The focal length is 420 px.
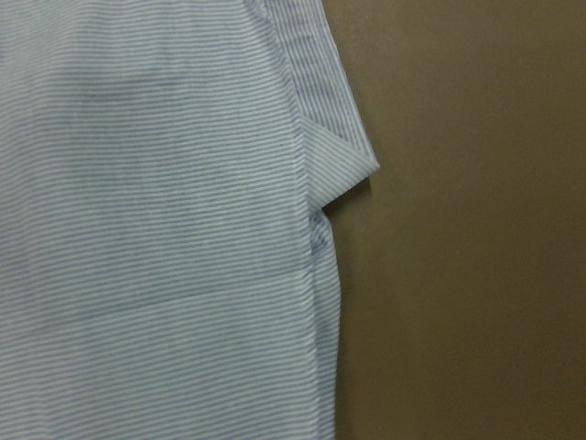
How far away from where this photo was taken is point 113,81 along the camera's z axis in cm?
21.5

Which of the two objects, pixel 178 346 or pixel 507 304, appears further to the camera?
pixel 507 304

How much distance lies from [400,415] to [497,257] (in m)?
0.10

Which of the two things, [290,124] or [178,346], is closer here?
[178,346]

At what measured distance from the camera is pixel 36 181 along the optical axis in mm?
203

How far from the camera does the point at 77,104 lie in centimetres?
21.2

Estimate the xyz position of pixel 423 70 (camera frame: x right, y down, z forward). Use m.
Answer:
(0.072, -0.083, 0.237)

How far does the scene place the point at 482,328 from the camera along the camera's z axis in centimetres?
21.5

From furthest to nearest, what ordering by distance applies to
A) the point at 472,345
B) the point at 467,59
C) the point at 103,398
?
1. the point at 467,59
2. the point at 472,345
3. the point at 103,398

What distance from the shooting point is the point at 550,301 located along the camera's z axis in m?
0.22

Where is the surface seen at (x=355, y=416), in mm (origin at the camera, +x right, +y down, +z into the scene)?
(30, 96, 205)

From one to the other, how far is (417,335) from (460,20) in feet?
0.59

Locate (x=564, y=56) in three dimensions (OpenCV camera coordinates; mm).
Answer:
(156, -94, 243)

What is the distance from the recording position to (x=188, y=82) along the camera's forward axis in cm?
22.1

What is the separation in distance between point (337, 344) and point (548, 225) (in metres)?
0.13

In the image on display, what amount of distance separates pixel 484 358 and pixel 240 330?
0.12m

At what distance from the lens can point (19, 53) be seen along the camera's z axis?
221 mm

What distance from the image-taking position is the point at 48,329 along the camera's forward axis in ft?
0.63

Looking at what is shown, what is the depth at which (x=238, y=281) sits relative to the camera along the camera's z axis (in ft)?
0.68

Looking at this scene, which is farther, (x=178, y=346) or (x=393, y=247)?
(x=393, y=247)

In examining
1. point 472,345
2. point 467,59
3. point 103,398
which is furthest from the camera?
point 467,59

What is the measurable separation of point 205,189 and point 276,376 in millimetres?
97

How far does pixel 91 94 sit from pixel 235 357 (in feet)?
0.49
